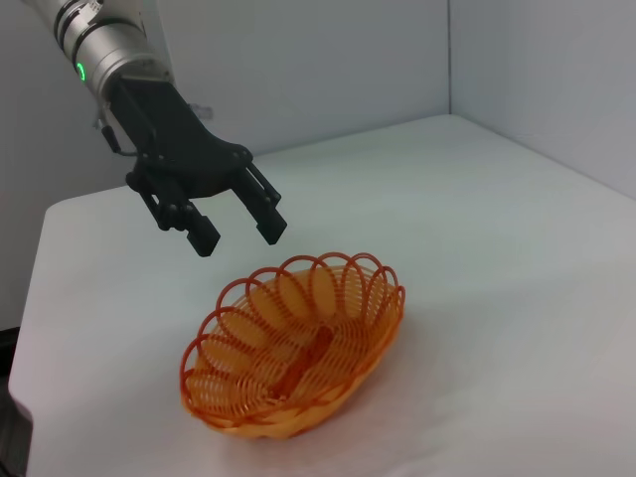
Range to the point at (597, 89)? Answer in a sentence.
Answer:
It's 24.2in away.
If I'm looking through this camera, how far away is the point at (41, 397)? Tell me briefly.
Answer:
17.7in from the camera.
How much depth separates the point at (230, 392) from the point at (520, 231)? Tell me briefly.
Answer:
Around 6.0in, I think.
Out of the point at (501, 85) and the point at (52, 169), which one is the farther away? Answer in a sentence.
Answer:
The point at (52, 169) is the farther one.
Does the gap between the lens and the point at (289, 387) exceed 26in? (Y/N)
Answer:
N
